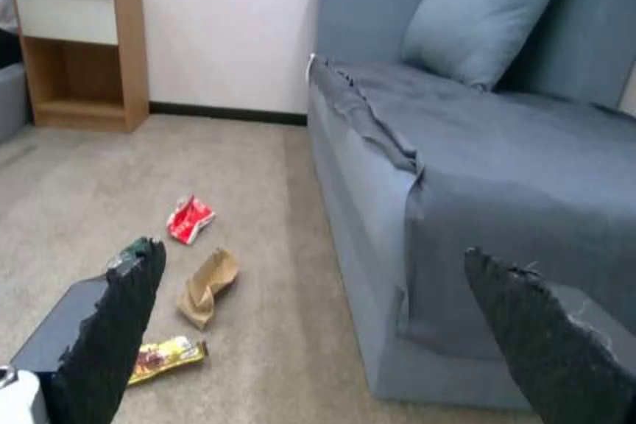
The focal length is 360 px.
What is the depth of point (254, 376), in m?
0.63
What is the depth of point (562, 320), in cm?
8.5
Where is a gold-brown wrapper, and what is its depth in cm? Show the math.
Location: (165, 355)
Edge pixels: (159, 342), (169, 369)
Size in pixels = sqrt((169 - 159)^2 + (369 - 342)^2) = 29 px
True size: about 5.3 cm
Distance = focal length * true size / size in pixels = 360 * 5.3 / 29 = 65.8 cm
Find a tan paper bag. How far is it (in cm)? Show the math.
Location: (217, 272)
Edge pixels: (187, 318), (227, 252)
Size in pixels = sqrt((227 - 187)^2 + (318 - 252)^2) = 77 px
True size: about 16.0 cm
Distance = focal length * true size / size in pixels = 360 * 16.0 / 77 = 74.8 cm
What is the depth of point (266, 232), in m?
1.02
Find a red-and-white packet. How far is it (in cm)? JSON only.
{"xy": [193, 213], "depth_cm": 99.6}
